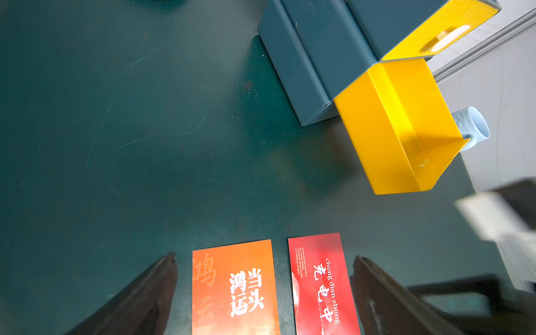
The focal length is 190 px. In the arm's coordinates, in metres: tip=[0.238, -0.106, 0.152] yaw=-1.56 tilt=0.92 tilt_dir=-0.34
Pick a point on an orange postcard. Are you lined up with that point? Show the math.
Orange postcard: pixel (233, 276)
Spot straight below the gripper: (215, 254)
Offset right in the picture ≈ 0.023 m
Offset up in the picture ≈ -0.022 m
Picture right, in the arm's axes = (cos(yaw), sin(yaw)) = (cos(-1.56), sin(-1.56)) = (0.011, -1.000)
Picture up, in the arm's axes = (-sin(yaw), cos(yaw)) = (1.000, 0.011)
Move = offset right × picture right + offset up × picture up = 0.023 × (0.011, -1.000) + (-0.022) × (1.000, 0.011) = (-0.022, -0.023) m
Target = tip + move = (0.238, -0.106) + (-0.022, -0.023) = (0.216, -0.129) m
Length of the move = √((-0.022)² + (-0.023)²) = 0.032 m
Lined up (within 0.02 m)? 0.032 ≥ 0.02, so no
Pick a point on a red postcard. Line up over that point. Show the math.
Red postcard: pixel (324, 308)
Spot straight below the gripper: (215, 254)
Offset right in the picture ≈ 0.150 m
Offset up in the picture ≈ -0.066 m
Picture right, in the arm's axes = (cos(yaw), sin(yaw)) = (cos(-1.56), sin(-1.56)) = (0.011, -1.000)
Picture up, in the arm's axes = (-sin(yaw), cos(yaw)) = (1.000, 0.011)
Move = offset right × picture right + offset up × picture up = 0.150 × (0.011, -1.000) + (-0.066) × (1.000, 0.011) = (-0.064, -0.151) m
Target = tip + move = (0.238, -0.106) + (-0.064, -0.151) = (0.174, -0.257) m
Length of the move = √((-0.064)² + (-0.151)²) = 0.164 m
Lined up to begin with (within 0.02 m)? 0.164 ≥ 0.02, so no
